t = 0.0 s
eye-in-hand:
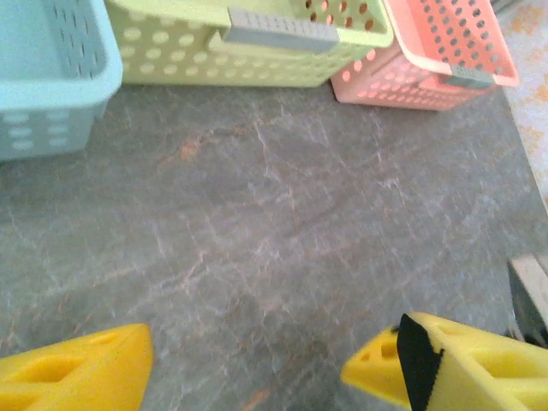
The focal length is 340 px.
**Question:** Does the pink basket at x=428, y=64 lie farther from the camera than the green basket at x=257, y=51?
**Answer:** yes

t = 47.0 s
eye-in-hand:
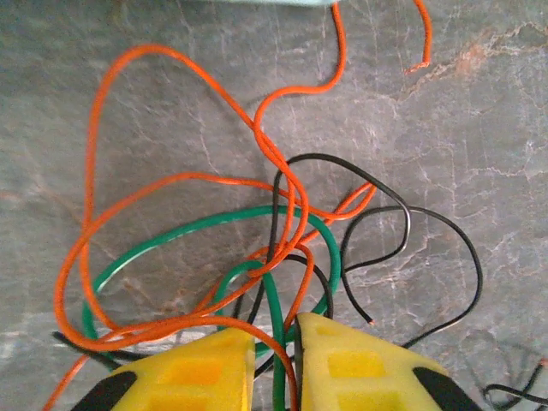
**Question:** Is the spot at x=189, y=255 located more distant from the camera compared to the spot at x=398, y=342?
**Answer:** no

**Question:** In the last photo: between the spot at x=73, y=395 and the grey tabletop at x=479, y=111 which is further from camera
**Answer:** grey tabletop at x=479, y=111

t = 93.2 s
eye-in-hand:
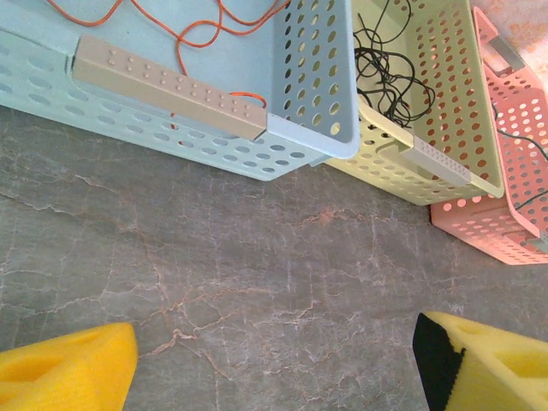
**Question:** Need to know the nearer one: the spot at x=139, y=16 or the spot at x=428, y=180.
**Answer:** spot at x=139, y=16

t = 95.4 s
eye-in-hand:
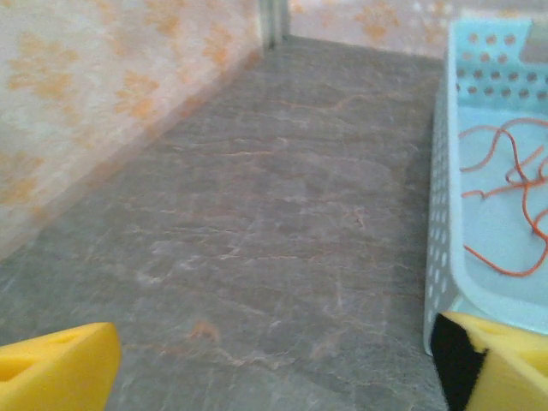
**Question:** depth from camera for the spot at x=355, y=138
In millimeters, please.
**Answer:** 327

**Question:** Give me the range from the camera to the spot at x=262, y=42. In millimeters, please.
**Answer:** 504

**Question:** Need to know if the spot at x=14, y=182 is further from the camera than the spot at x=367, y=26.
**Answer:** no

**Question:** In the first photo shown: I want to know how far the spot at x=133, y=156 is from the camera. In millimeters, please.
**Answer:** 211

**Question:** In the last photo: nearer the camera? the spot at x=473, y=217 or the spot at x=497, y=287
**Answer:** spot at x=497, y=287

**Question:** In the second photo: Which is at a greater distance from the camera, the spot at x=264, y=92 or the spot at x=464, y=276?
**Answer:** spot at x=464, y=276

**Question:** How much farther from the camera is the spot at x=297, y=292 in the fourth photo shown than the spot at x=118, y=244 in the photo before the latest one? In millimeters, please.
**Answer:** 36

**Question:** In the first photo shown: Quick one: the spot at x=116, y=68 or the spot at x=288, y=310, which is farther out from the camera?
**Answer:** spot at x=288, y=310

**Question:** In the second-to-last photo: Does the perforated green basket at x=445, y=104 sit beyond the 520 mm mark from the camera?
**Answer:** no

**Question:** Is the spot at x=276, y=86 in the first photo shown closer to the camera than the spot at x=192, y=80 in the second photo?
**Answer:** no

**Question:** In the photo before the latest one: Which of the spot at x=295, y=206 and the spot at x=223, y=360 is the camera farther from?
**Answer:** spot at x=295, y=206

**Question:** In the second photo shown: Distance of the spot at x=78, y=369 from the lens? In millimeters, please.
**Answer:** 106

